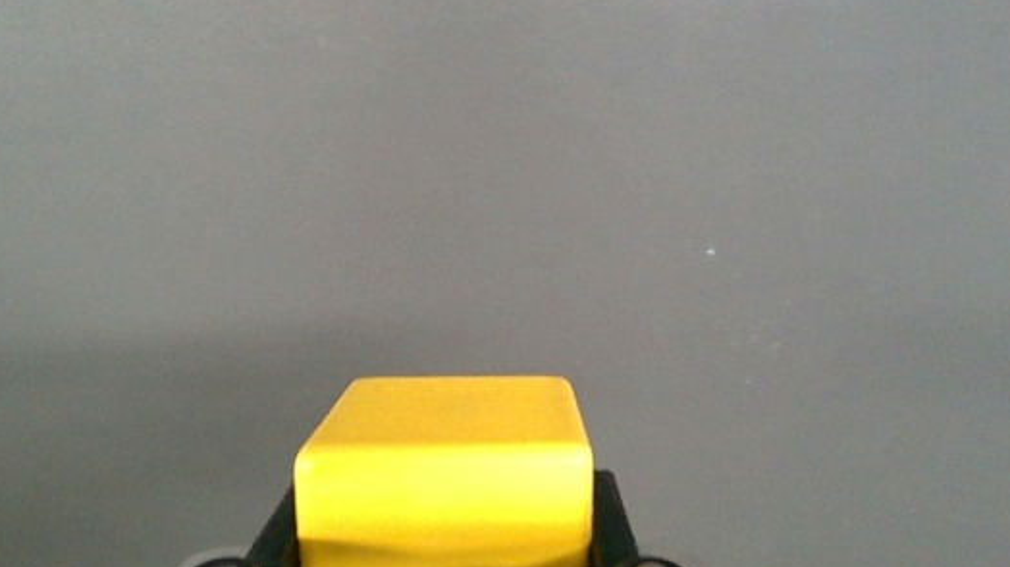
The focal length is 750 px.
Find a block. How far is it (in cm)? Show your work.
Location: (442, 504)
Edge pixels: (299, 545), (590, 545)
Apparent size = 590 - 299 = 291 px
Physical size ≈ 4.7 cm
Depth = focal length · physical size / apparent size = 750 · 4.7 / 291 = 12.1 cm
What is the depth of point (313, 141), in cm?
51.6
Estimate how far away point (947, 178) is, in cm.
51.2
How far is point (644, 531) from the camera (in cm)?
57.7
